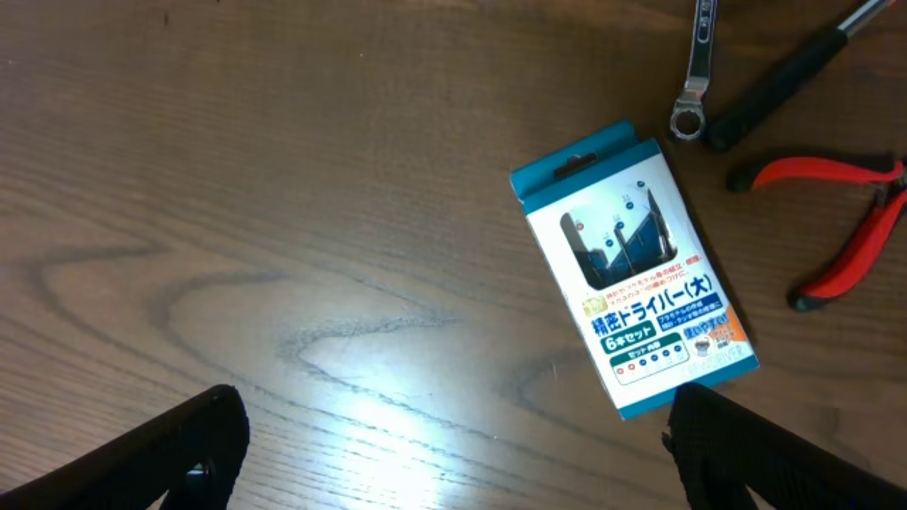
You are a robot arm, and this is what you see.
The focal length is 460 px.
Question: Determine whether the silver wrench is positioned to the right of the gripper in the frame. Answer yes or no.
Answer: Yes

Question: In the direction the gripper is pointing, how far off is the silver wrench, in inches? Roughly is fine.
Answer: About 7 in

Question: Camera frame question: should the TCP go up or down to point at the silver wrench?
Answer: Up

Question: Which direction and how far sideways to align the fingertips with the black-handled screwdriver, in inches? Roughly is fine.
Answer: Right: 7 in

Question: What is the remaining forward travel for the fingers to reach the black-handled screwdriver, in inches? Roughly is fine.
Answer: About 7 in

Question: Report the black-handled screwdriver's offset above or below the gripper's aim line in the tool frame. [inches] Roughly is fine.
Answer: Up: 2 in

